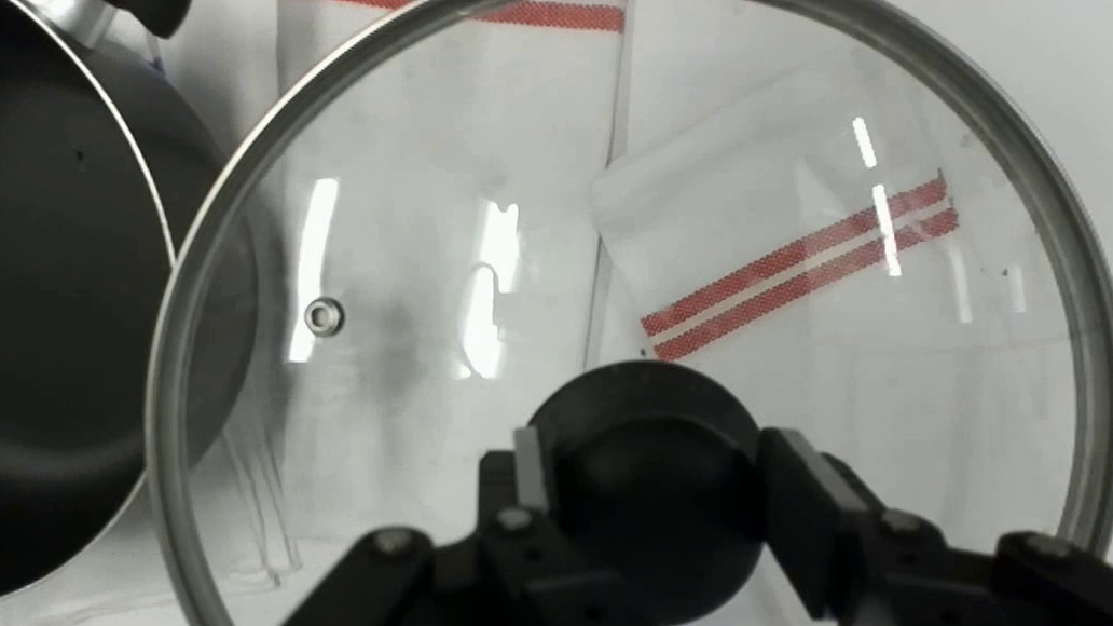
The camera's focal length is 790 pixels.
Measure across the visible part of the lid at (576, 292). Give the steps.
Physical size: about 22.7 cm
Opposite edges: (153, 355), (1086, 218)
Size in pixels = sqrt((1086 - 153)^2 + (355 - 218)^2) = 943 px
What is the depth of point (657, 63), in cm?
34.5
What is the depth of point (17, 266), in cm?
38.1
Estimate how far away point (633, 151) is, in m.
0.353
